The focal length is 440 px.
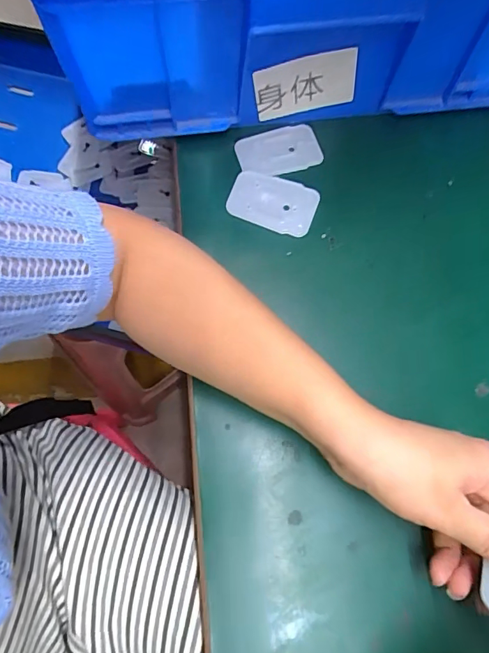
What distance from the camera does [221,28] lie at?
0.302 m

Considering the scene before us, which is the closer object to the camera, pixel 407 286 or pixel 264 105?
pixel 407 286

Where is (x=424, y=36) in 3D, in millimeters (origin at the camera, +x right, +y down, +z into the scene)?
(125, -201, 320)

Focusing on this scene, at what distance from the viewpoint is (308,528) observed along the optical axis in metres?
0.280

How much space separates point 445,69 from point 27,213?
1.101ft

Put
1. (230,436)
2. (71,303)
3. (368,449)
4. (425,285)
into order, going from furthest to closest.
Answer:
(425,285) > (230,436) > (71,303) > (368,449)

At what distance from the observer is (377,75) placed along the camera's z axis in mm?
356

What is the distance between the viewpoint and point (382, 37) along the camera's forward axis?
12.41 inches

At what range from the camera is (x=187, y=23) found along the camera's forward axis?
29.5cm

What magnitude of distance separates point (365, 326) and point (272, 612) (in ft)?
0.667

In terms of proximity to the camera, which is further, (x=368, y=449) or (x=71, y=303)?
(x=71, y=303)

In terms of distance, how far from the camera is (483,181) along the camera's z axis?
38.0cm

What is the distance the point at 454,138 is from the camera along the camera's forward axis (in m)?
0.391

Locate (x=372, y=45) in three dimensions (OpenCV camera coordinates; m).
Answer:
(0.090, -0.197, 0.324)

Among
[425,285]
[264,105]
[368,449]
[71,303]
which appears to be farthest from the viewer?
[264,105]

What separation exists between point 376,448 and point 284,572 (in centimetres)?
11.2

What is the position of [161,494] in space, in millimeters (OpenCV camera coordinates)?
(-76, 154, 396)

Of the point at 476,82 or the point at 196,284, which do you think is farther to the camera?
the point at 476,82

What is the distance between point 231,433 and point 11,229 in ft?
0.601

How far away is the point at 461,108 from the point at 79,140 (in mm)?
575

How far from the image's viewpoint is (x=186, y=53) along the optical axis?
0.322m

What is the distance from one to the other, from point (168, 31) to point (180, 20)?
0.042 ft

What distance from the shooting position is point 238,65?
33.2 cm
